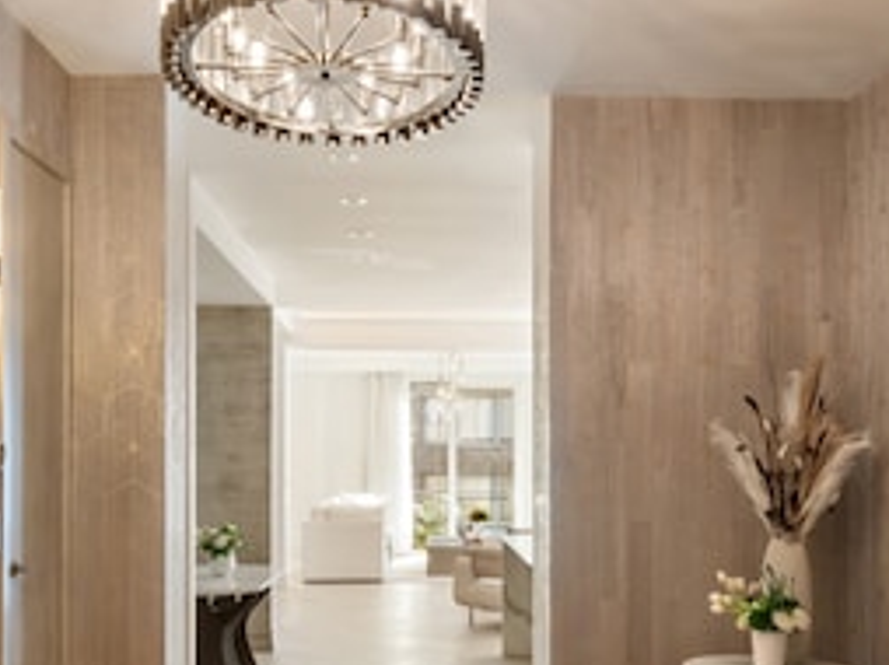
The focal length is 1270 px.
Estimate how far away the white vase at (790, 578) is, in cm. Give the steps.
Endpoints: (786, 535), (801, 634)
True span ≈ 34.4 cm
Apparent span = √((801 − 786)² + (634 − 535)²) = 100 px
Depth = focal length × true span ÷ apparent span = 1270 × 34.4 ÷ 100 = 436.9 cm
